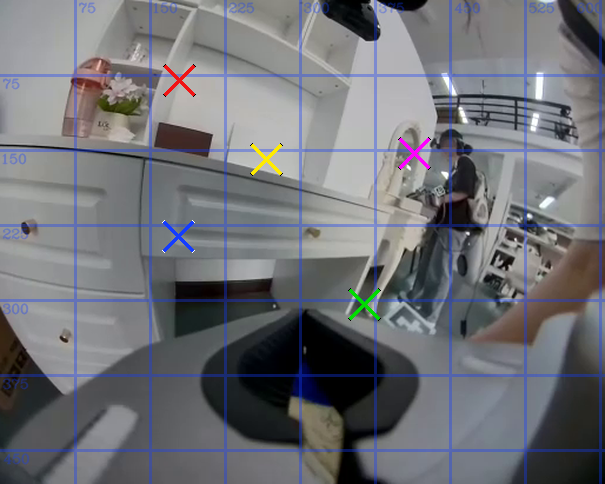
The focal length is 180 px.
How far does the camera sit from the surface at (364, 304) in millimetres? 1319
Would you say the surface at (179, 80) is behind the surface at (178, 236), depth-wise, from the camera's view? yep
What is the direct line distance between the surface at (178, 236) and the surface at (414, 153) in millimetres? 2060
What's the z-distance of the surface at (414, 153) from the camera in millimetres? 1510
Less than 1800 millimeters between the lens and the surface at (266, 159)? yep
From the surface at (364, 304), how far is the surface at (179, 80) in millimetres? 1734
